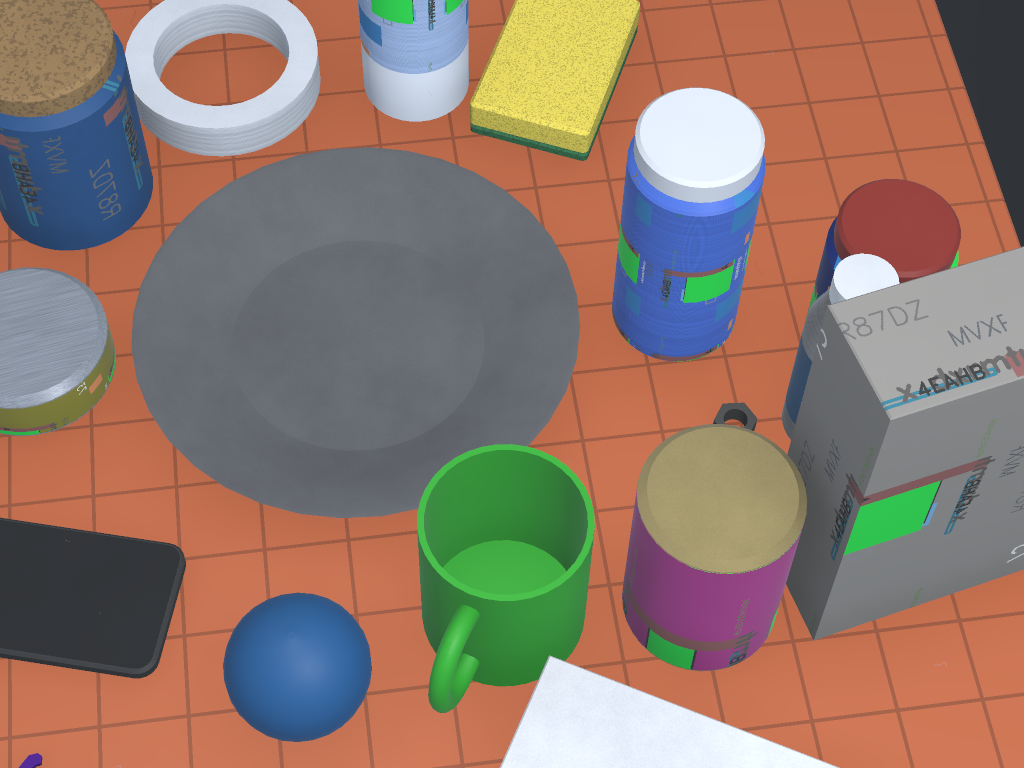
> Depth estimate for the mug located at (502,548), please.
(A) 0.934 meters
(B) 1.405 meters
(A) 0.934 meters
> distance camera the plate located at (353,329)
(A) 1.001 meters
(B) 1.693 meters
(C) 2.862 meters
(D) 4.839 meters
(A) 1.001 meters
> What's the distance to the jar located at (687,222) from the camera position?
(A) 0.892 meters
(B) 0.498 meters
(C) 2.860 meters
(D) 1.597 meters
(A) 0.892 meters
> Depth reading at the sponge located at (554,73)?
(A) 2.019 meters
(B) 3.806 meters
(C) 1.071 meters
(C) 1.071 meters
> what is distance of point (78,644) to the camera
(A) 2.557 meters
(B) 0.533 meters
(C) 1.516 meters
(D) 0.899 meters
(D) 0.899 meters
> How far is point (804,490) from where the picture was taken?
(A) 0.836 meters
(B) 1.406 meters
(A) 0.836 meters
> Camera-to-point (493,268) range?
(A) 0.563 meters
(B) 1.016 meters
(B) 1.016 meters
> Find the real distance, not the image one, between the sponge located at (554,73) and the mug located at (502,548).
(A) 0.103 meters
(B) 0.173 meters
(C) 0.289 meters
(C) 0.289 meters
